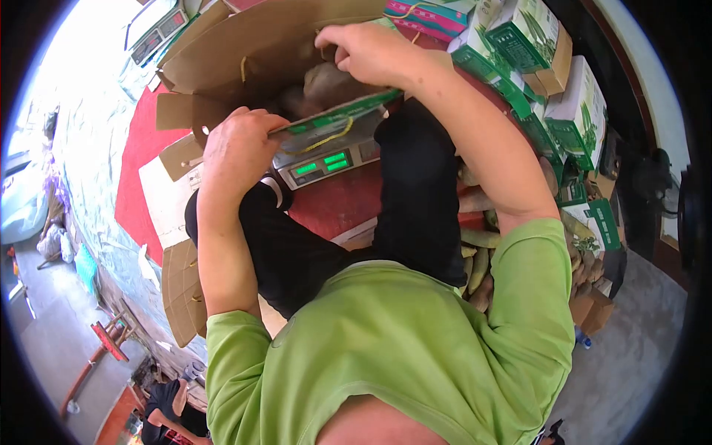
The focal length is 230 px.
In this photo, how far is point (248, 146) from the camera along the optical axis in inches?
7.77

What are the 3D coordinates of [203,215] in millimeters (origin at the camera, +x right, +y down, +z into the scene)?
(-148, -6, 196)

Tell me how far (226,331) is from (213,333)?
0.90 inches

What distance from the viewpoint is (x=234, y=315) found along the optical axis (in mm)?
256

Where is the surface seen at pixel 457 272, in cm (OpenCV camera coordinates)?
(20.5, 9.7, 38.8)

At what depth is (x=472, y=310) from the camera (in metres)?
0.249

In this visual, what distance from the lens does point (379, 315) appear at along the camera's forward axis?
242mm

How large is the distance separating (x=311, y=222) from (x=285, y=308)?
1.185 ft

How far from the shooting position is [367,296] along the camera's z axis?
0.278 metres

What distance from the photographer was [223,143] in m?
0.194

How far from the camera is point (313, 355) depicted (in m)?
0.207

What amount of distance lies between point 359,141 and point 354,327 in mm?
469

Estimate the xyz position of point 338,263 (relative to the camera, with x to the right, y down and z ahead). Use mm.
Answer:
(-23, 87, 460)

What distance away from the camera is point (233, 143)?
0.193 metres

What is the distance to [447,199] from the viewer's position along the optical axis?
0.341 metres
